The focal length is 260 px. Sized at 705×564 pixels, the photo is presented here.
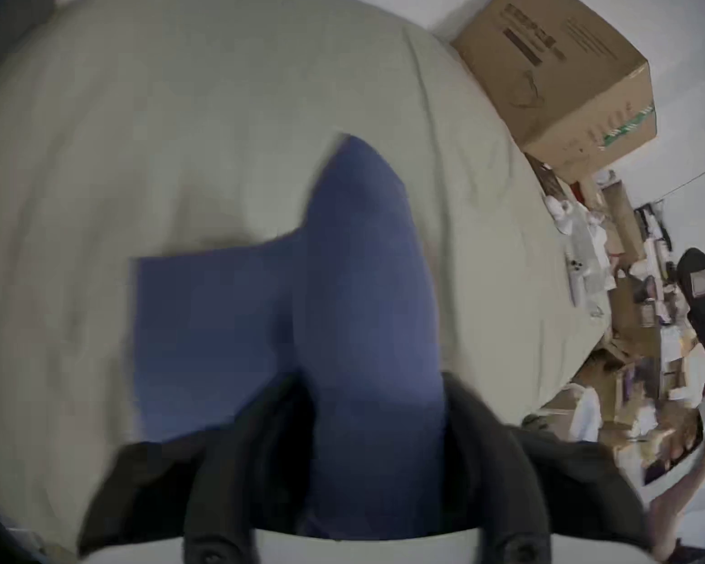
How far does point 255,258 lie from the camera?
185 mm

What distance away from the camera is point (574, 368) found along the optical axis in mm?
419

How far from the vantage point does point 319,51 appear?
0.304 m

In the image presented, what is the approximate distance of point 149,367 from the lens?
140 mm

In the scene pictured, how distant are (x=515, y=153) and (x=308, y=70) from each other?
544 mm

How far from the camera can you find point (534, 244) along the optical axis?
0.426 metres

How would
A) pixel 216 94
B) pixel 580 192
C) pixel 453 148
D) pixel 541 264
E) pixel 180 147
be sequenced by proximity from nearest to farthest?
pixel 180 147 → pixel 216 94 → pixel 453 148 → pixel 541 264 → pixel 580 192

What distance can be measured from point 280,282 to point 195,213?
9.4 centimetres

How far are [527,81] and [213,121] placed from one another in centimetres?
83.1

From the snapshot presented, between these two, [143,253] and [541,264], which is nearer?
[143,253]

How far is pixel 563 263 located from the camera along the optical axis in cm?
49.5

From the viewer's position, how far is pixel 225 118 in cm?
21.0

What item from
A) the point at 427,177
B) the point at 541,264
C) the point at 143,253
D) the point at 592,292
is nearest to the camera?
the point at 143,253

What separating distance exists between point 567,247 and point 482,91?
538mm

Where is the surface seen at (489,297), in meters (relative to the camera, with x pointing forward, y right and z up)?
(0.314, 0.182, -0.023)

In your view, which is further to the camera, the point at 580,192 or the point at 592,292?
the point at 580,192

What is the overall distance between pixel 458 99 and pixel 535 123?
274 millimetres

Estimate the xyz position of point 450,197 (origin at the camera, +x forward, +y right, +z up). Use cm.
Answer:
(32.4, 13.5, 11.5)

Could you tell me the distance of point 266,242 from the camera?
0.656 feet

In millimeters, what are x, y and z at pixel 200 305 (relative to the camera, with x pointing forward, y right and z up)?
(165, -109, -19)

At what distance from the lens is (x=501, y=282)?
33.7 centimetres

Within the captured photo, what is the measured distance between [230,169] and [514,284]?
408 mm

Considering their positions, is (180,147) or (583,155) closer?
(180,147)
